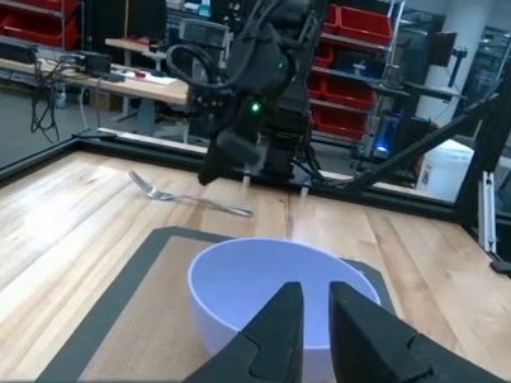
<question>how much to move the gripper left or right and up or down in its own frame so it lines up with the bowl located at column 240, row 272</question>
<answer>Left by 0.048 m; down by 0.104 m.</answer>
